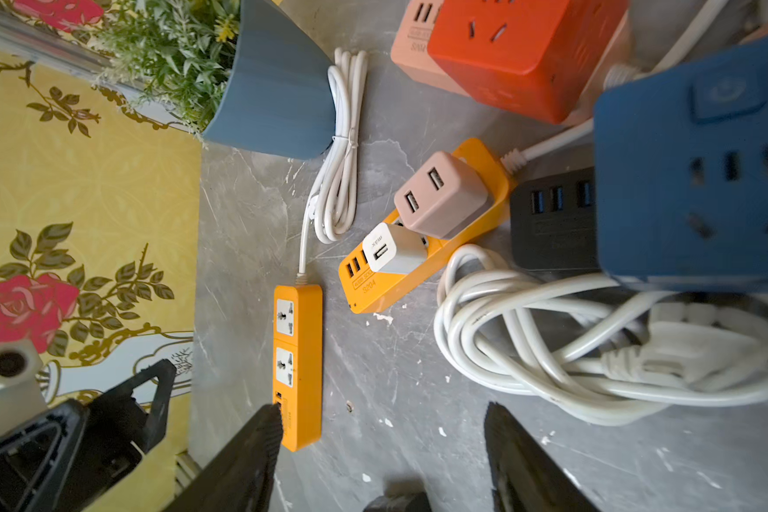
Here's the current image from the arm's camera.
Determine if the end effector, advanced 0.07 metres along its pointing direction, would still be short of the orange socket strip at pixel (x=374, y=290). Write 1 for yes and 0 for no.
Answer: 1
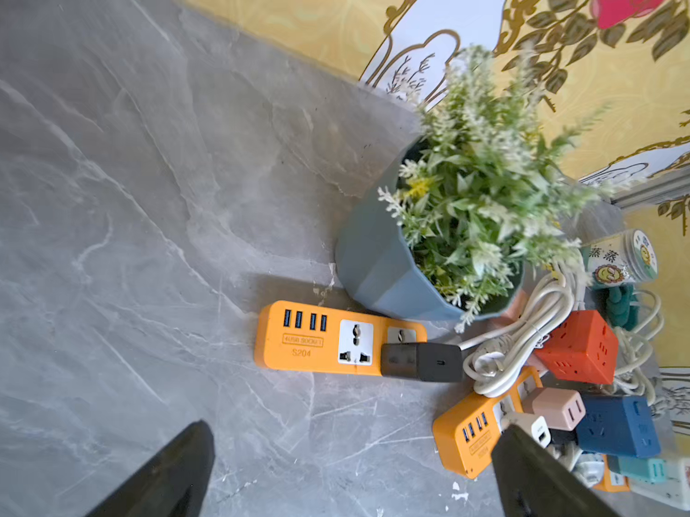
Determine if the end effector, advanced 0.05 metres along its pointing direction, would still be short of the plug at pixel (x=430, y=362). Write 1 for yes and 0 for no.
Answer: 1
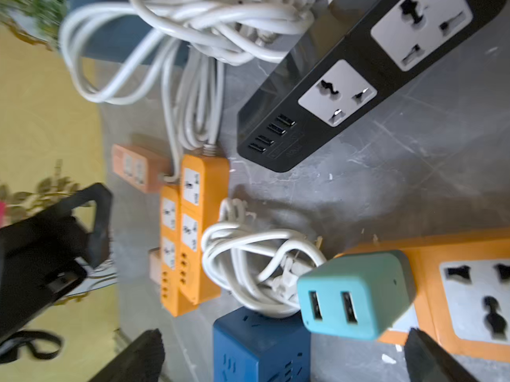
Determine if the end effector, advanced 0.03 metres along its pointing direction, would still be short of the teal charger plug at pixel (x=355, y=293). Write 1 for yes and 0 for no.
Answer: 0
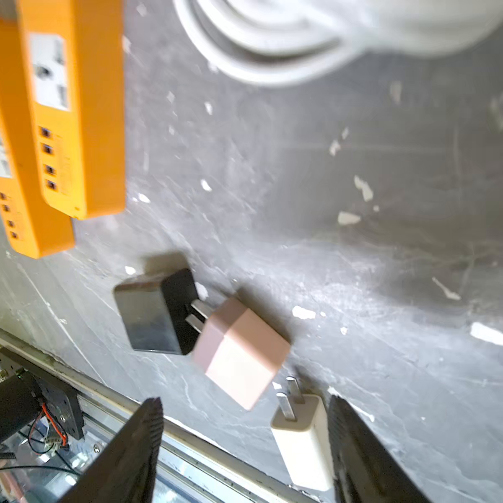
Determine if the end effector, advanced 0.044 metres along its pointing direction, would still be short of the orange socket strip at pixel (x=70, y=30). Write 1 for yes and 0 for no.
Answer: 1
